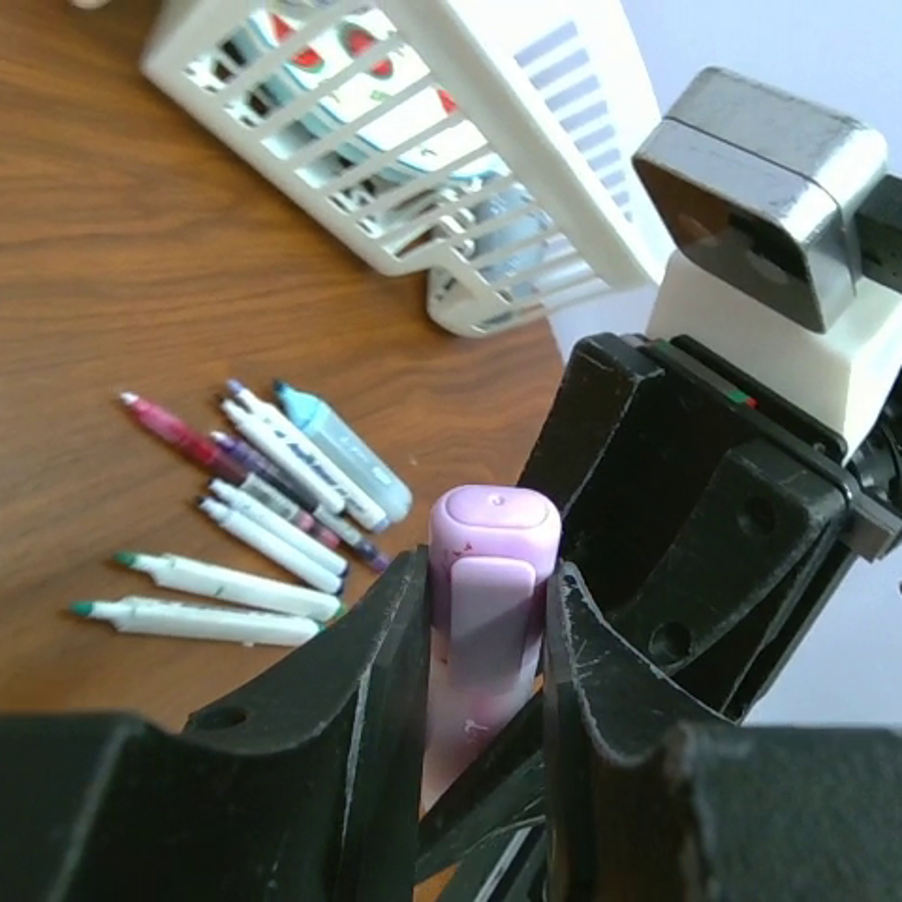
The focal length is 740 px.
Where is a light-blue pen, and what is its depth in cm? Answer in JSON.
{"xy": [305, 408], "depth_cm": 36.5}
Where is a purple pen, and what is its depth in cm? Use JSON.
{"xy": [493, 534], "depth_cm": 12.7}
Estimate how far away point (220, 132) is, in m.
0.364
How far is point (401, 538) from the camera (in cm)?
41.8
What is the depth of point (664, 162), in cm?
13.5
